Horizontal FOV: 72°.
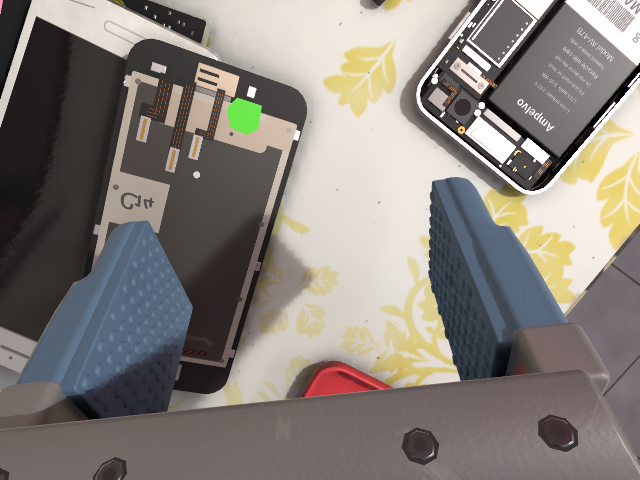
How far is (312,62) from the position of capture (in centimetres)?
17.3

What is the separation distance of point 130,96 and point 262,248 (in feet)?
0.245

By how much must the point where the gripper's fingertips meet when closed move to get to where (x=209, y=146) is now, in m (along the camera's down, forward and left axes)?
(-0.038, 0.035, 0.035)

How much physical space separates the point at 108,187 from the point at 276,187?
0.205ft

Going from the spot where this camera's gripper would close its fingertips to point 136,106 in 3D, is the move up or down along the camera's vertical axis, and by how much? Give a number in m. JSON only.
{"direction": "up", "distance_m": 0.051}

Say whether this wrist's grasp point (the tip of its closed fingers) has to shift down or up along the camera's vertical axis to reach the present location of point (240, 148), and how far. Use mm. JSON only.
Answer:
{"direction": "up", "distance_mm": 38}

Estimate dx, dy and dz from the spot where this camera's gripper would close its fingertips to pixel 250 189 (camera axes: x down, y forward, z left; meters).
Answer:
(-0.023, 0.043, 0.021)

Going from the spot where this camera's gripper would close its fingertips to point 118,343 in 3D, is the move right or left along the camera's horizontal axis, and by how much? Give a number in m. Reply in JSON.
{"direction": "left", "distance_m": 0.039}

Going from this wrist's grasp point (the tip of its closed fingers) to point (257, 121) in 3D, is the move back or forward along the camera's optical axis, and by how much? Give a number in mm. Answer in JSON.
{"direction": "forward", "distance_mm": 36}

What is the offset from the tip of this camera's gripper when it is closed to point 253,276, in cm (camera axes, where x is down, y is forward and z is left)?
(1.2, 5.5, 2.2)

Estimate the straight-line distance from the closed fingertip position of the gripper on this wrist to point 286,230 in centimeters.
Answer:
5.6

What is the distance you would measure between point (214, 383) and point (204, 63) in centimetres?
13.4

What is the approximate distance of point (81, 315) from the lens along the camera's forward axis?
9.5 cm

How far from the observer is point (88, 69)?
163mm

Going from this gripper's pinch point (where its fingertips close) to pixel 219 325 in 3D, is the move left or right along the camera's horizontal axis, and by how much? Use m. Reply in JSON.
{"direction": "left", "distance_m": 0.037}

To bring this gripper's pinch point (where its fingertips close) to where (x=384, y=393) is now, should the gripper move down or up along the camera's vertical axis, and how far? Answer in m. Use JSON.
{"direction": "down", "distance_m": 0.020}

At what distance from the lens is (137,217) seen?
0.168 m

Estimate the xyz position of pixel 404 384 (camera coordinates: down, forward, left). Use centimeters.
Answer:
(6.5, 19.9, -3.8)

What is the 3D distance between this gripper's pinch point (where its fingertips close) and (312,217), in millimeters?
55

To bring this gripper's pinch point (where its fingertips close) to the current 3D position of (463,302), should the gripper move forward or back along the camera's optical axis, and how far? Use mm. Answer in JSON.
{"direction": "back", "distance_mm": 33}
